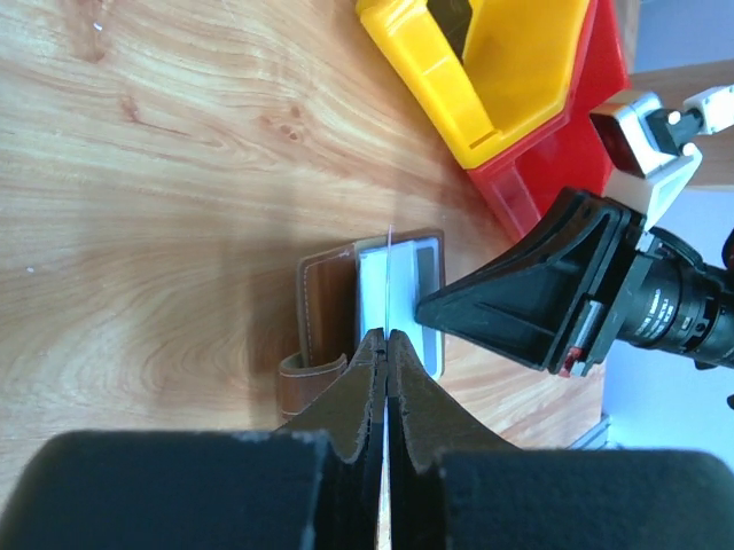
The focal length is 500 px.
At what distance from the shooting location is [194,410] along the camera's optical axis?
0.667 ft

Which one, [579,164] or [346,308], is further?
[579,164]

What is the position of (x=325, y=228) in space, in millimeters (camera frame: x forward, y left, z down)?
(255, 21, -24)

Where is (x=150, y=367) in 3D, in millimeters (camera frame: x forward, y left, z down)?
(188, 81, 35)

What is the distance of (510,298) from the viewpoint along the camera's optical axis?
0.931 ft

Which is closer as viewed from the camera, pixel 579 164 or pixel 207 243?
pixel 207 243

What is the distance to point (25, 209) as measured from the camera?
154 mm

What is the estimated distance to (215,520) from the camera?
0.098ft

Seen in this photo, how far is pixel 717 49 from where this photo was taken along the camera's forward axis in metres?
0.699

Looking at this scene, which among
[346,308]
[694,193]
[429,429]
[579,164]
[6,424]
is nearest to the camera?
[429,429]

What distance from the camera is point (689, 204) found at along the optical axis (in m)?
0.745

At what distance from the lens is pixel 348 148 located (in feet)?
0.865

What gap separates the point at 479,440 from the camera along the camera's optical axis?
78 millimetres

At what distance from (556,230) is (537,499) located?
27.3 cm

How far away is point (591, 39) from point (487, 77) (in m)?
0.121

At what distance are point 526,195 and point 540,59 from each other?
0.292 feet

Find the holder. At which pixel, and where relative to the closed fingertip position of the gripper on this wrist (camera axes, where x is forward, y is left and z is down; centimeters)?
[322,309], offset (9.4, 2.7, -0.2)

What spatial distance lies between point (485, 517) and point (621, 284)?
256mm
